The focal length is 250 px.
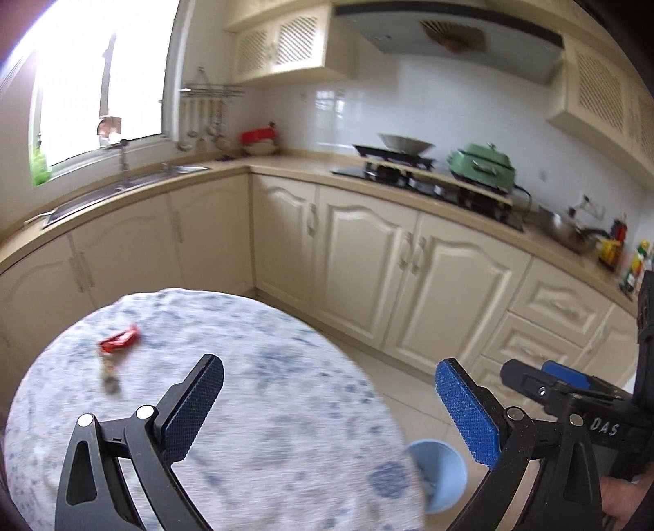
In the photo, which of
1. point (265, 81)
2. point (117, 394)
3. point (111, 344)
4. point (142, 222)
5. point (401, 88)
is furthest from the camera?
point (265, 81)

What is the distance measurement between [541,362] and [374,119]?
4.559ft

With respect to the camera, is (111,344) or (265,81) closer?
(111,344)

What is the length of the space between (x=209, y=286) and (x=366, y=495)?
114.7 centimetres

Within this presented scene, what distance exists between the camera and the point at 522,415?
61 millimetres

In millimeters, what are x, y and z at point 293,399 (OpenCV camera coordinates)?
(-36, 113, 249)

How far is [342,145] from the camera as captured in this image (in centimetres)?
134.3

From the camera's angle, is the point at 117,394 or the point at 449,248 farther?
the point at 449,248

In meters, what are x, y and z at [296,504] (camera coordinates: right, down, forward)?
(-0.026, 0.175, 0.157)

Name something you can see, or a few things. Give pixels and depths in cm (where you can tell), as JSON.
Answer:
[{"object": "red wrapper", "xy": [119, 339], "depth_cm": 26.1}, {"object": "sink", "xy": [122, 188]}, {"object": "blue-patterned white cloth", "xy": [266, 428], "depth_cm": 21.7}, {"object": "light blue bin", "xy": [443, 478], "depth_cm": 61.9}, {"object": "green pot", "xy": [482, 165], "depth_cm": 65.7}]

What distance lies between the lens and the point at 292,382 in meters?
0.266

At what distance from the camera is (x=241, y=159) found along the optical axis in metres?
1.306

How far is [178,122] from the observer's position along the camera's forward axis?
106.9 cm

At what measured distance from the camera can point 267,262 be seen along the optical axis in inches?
50.06

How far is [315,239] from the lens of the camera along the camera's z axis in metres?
1.049

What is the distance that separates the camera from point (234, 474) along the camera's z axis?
173mm

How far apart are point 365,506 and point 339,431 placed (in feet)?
0.263

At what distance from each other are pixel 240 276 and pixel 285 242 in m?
0.339
